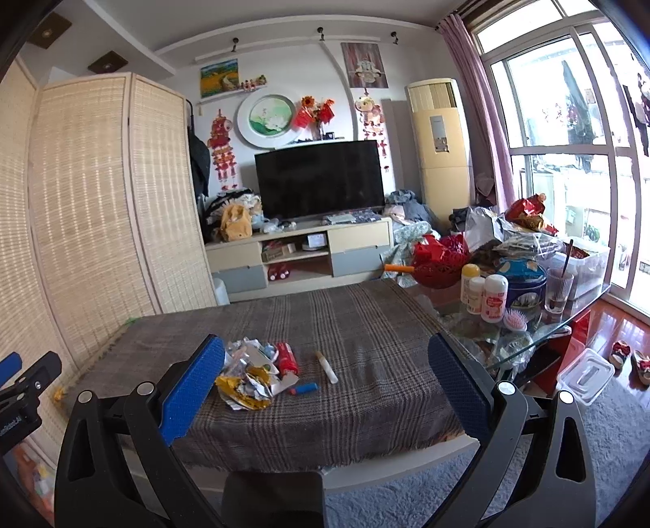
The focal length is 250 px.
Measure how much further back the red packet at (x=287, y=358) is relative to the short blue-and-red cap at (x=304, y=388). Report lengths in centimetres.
6 centimeters.

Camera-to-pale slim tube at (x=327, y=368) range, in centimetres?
44 centimeters.

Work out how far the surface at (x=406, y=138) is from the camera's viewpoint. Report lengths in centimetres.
212 centimeters.

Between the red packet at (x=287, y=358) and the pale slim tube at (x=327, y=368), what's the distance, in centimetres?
8 centimeters.

